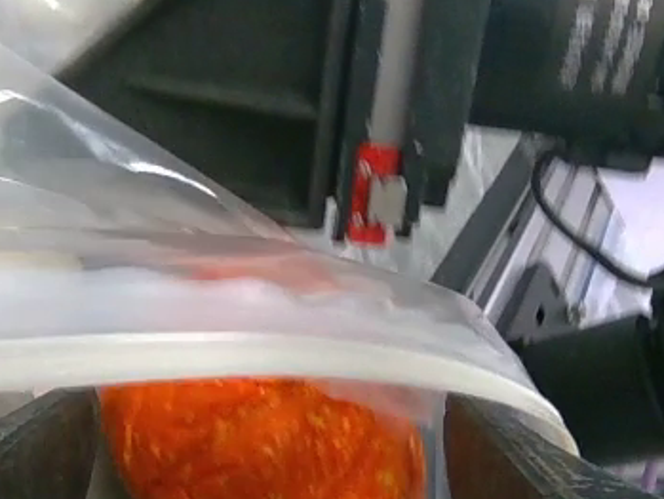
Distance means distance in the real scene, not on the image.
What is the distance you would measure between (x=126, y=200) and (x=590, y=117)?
0.100 m

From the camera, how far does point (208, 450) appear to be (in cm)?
15.5

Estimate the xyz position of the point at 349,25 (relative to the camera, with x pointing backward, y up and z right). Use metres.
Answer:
(-0.138, 0.040, 0.003)

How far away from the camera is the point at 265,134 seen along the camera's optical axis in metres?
0.163

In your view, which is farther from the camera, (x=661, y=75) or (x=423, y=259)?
(x=423, y=259)

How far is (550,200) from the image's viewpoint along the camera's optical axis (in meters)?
0.488

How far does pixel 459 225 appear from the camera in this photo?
0.371 m

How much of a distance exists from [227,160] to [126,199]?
0.025 meters

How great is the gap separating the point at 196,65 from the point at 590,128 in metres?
0.082

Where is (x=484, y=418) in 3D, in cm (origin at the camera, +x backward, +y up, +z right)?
(-13.3, -3.0, 2.7)

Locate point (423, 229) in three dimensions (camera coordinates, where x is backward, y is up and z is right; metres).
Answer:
(-0.339, 0.008, 0.041)

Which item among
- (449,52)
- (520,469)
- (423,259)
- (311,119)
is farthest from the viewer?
(423,259)

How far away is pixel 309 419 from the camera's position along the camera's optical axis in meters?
0.162

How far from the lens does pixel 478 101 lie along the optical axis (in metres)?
0.152

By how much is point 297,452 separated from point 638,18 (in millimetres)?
108

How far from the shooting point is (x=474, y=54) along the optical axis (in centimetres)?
13.2

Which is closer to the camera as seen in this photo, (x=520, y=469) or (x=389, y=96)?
(x=520, y=469)

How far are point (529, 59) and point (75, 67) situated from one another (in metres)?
0.096

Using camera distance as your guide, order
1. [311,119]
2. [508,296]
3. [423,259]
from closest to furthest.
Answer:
[311,119] → [423,259] → [508,296]

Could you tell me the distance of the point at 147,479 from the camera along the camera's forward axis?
0.503ft

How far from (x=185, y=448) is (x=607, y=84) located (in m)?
0.110

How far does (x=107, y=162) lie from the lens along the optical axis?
0.169 meters

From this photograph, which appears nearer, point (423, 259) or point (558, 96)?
point (558, 96)
